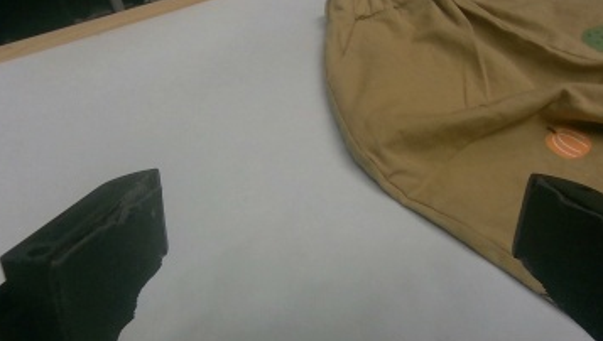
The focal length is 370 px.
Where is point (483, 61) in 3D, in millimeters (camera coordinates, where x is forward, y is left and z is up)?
(265, -133, 79)

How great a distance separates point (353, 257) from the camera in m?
0.172

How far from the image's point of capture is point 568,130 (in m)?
0.215

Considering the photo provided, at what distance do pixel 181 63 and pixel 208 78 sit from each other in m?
0.038

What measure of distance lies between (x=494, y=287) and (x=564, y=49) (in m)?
0.206

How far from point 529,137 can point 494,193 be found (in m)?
0.052

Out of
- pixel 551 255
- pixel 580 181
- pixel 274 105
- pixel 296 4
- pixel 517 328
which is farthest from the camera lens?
pixel 296 4

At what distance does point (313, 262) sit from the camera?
172 millimetres

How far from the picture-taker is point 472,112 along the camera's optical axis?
0.210 meters

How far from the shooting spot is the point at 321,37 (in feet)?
1.056

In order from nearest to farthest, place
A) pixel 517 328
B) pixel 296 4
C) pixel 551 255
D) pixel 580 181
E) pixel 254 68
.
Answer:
pixel 551 255, pixel 517 328, pixel 580 181, pixel 254 68, pixel 296 4

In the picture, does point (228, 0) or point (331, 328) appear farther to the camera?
point (228, 0)

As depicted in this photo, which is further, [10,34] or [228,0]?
[10,34]

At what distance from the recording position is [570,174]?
0.640ft

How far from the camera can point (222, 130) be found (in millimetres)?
243

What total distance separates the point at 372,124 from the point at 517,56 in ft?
0.451

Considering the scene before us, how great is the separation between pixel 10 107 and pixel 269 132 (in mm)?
205

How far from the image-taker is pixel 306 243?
179 mm

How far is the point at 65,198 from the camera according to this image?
21.0 centimetres

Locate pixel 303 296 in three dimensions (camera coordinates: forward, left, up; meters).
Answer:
(0.161, -0.001, -0.055)

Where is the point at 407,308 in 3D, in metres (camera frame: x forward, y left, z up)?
(0.154, -0.045, -0.058)

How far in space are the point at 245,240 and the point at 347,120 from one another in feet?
0.318

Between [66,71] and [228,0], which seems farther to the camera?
[228,0]
